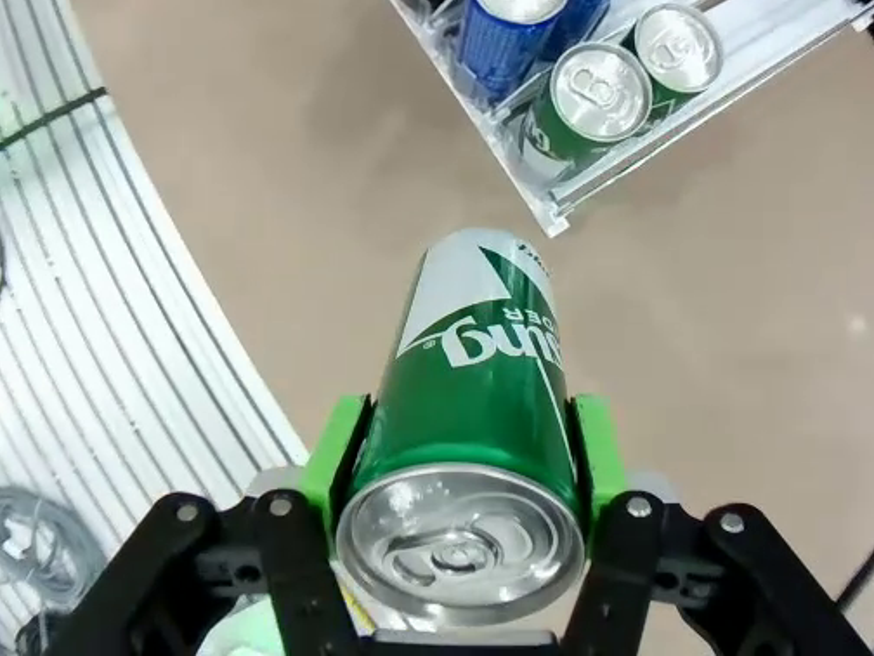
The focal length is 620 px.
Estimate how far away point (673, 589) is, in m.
0.10
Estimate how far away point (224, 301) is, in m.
0.41
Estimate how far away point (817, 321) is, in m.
0.44
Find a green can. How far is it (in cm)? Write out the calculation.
Pixel: (593, 99)
Edges: (554, 70), (606, 148)
Apparent size = √((606 - 554)² + (148 - 70)²) = 94 px
True size ≈ 4.6 cm
Depth = focal length · true size / apparent size = 620 · 4.6 / 94 = 30.3 cm
